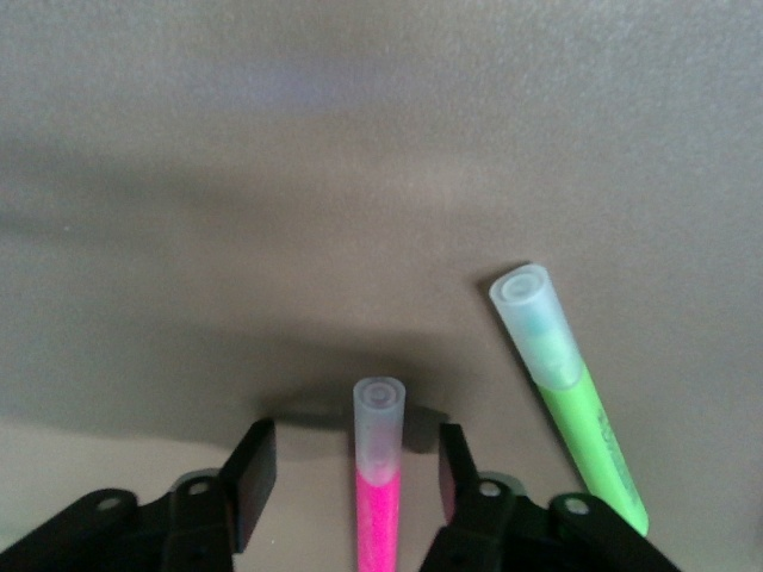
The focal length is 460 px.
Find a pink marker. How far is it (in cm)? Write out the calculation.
Position in the image: (379, 396)
Edge pixels: (355, 474), (399, 474)
Size in the image = 399 - 355 = 44 px
Actual size ≈ 1.5 cm
Depth = focal length * actual size / size in the image = 460 * 1.5 / 44 = 15.7 cm
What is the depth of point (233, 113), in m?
0.105
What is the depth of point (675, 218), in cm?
12.1
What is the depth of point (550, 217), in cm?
12.0
